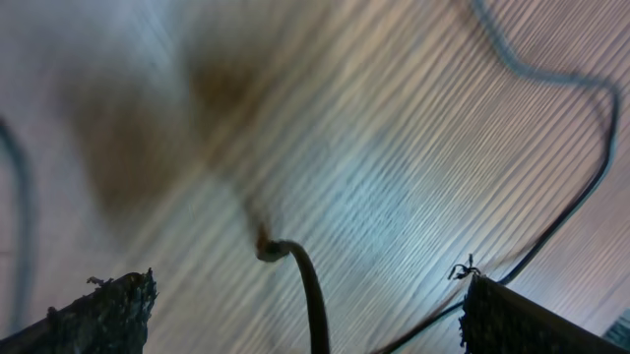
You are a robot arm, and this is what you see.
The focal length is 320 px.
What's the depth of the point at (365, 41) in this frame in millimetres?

154

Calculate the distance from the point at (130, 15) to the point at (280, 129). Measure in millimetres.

76

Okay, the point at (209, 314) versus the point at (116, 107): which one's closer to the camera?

point at (116, 107)

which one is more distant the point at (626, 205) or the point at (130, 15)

point at (626, 205)

